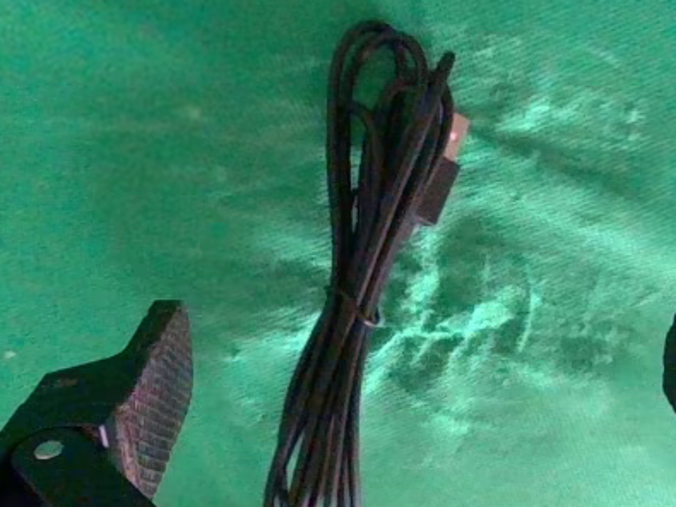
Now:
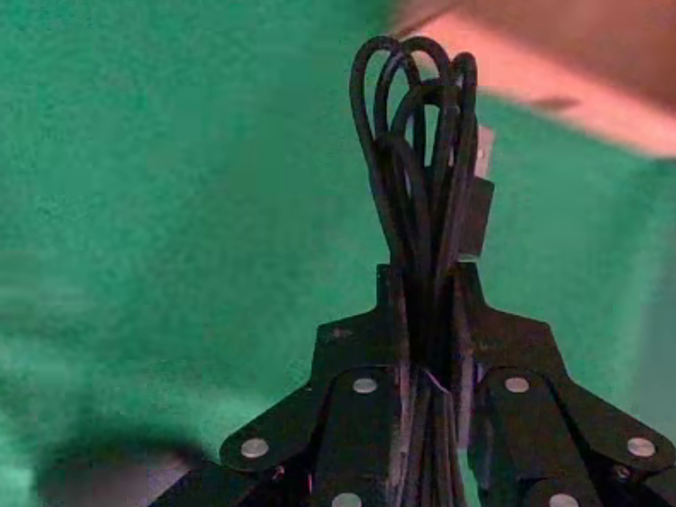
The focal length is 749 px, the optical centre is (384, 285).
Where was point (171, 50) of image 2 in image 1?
out of view
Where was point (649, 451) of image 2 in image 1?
on the gripper
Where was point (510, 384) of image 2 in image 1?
on the gripper
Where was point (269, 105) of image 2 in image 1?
out of view
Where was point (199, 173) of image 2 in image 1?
out of view
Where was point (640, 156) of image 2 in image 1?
out of view
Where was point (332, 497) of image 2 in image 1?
on the gripper
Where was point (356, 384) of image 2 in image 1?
on the gripper
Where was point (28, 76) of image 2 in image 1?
out of view
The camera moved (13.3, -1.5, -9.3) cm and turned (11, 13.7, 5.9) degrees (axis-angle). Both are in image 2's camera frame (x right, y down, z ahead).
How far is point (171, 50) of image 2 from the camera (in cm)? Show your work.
In image 1: out of view, so can't triangulate
Estimated depth ≈ 30.7 cm
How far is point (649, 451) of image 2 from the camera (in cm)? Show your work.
In image 1: it moves with the camera, so can't triangulate
Estimated depth ≈ 10.0 cm
